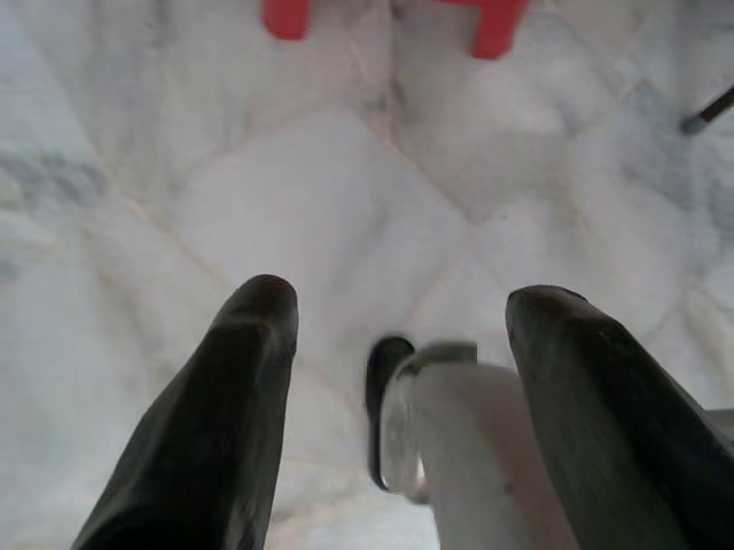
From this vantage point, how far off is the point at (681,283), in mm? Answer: 647
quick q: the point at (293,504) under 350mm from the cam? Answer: no
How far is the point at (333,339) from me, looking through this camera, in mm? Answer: 611
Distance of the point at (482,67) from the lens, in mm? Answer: 637
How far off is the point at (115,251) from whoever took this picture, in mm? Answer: 599
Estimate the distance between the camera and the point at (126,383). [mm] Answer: 596
